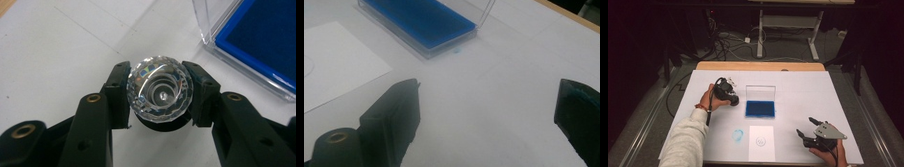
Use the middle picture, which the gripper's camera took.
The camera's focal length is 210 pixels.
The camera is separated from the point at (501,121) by 18.8 centimeters.
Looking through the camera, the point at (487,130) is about 18.0 centimeters away.
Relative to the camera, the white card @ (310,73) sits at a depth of 19.5 centimeters.
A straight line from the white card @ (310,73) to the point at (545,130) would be 21.9 centimeters long.
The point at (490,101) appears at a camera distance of 20.4 centimeters.
